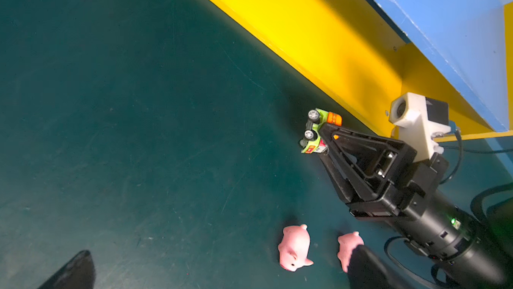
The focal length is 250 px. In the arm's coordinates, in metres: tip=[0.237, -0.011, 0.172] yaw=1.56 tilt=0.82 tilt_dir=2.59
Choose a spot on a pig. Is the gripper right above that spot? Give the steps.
Pig: pixel (297, 239)
Where the gripper would land: (135, 204)
Offset right in the image ~ 0.172 m
Offset up in the image ~ -0.042 m
Image right, in the arm's axes = (cos(yaw), sin(yaw)) = (cos(1.56), sin(1.56)) = (0.011, 1.000)
Image up, in the arm's axes = (-sin(yaw), cos(yaw)) = (-1.000, 0.011)
Move = offset right * image right + offset up * image up = 0.172 * (0.011, 1.000) + (-0.042) * (-1.000, 0.011) = (0.044, 0.172) m
New position = tip + move = (0.237, -0.011) + (0.044, 0.172) = (0.281, 0.161) m
Distance to move = sqrt(0.044**2 + 0.172**2) = 0.178 m
Lined up (within 0.02 m)? 0.178 >= 0.02, so no
